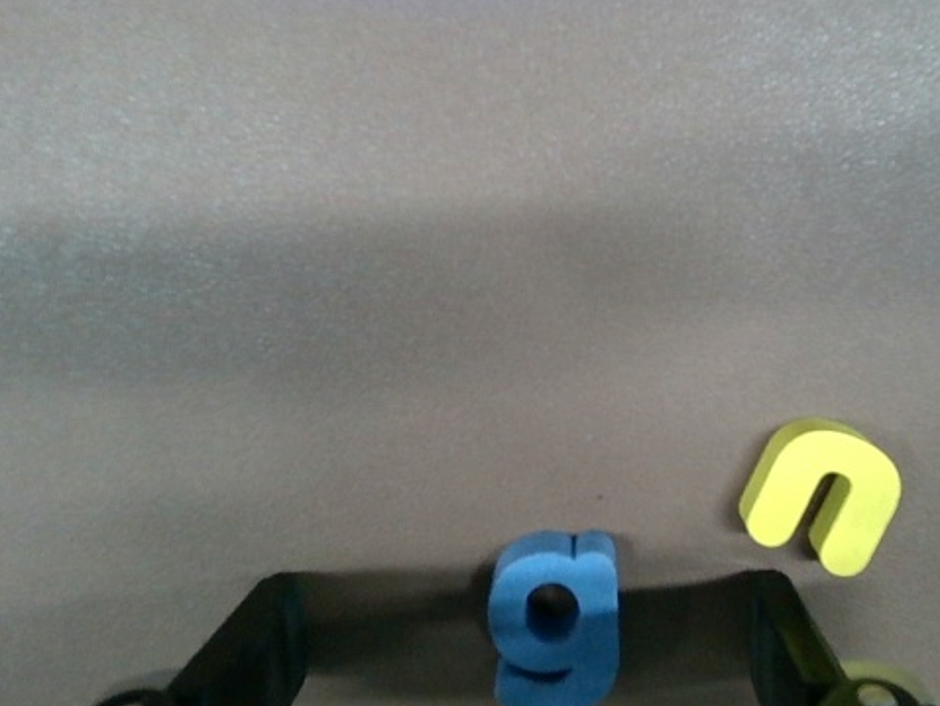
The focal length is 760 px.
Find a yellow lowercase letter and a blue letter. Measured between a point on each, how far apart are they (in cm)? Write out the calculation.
Yellow lowercase letter: pixel (860, 514), depth ≈ 13.2 cm
Blue letter: pixel (553, 622), depth ≈ 14.0 cm
Difference across the image ≈ 5.8 cm
Depth difference = 14.0 − 13.2 = 0.8 cm
Straight-line distance = √(difference across the image² + depth difference²) = √(5.8² + 0.8²) = 5.9 cm
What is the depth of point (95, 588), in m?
0.14
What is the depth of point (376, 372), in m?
0.14
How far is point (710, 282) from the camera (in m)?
0.13
